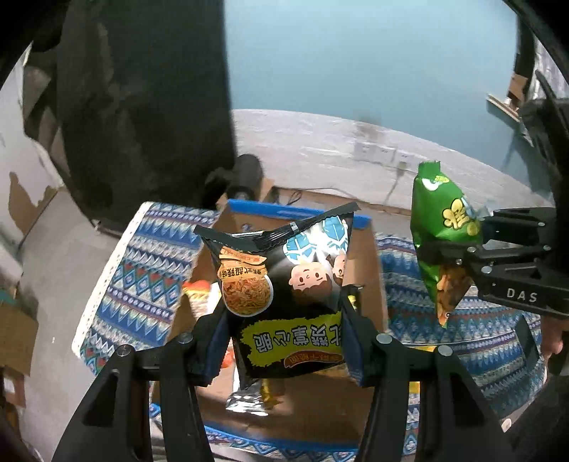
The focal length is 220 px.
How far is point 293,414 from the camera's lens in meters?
0.226

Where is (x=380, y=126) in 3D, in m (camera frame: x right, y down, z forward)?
(0.370, -0.431, 0.693)

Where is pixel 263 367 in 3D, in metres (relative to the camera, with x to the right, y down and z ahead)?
(-0.010, 0.064, 0.095)

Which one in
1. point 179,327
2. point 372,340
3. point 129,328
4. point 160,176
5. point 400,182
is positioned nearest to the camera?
point 372,340

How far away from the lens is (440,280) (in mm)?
137

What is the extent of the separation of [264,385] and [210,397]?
9.4cm

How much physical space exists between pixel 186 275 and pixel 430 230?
0.377 meters

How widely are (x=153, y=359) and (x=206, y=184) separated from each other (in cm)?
75.5

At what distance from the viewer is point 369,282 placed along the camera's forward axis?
0.278m

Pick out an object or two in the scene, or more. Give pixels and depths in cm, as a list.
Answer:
- blue patterned cloth (141, 269): 36.8 cm
- dark hanging cloth (141, 106): 33.8 cm
- black snack bag (281, 284): 9.0 cm
- open cardboard box (370, 269): 28.0 cm

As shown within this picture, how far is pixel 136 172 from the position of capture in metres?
0.433

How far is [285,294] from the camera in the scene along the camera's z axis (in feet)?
0.297

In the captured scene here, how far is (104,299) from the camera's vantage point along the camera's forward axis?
312 millimetres

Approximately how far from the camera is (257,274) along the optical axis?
0.302ft

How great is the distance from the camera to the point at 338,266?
0.096 m

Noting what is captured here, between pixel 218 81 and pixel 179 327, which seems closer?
pixel 179 327

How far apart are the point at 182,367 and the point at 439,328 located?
41.8 centimetres

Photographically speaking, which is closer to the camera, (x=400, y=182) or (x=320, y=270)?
(x=320, y=270)
